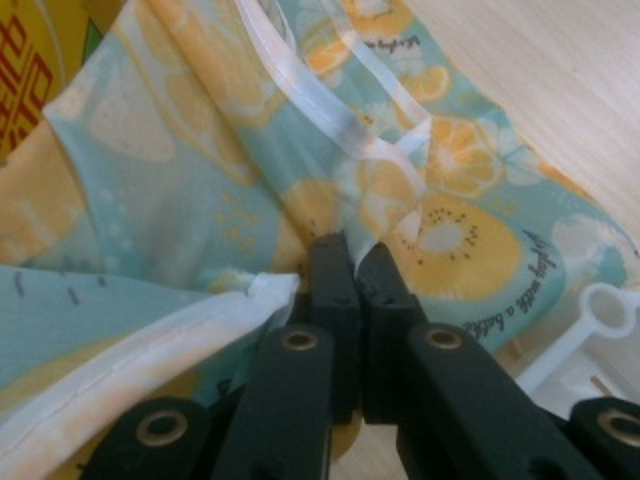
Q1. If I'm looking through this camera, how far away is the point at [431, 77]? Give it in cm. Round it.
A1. 21 centimetres or so.

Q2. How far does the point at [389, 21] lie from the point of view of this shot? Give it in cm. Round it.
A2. The depth is 22 centimetres.

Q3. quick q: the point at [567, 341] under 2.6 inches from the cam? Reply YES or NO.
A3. NO

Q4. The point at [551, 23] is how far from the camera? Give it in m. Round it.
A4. About 0.25 metres from the camera.

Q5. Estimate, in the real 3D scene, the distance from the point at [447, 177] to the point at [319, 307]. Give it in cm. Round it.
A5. It comes to 12 centimetres.

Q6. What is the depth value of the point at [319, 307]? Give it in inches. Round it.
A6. About 3 inches.

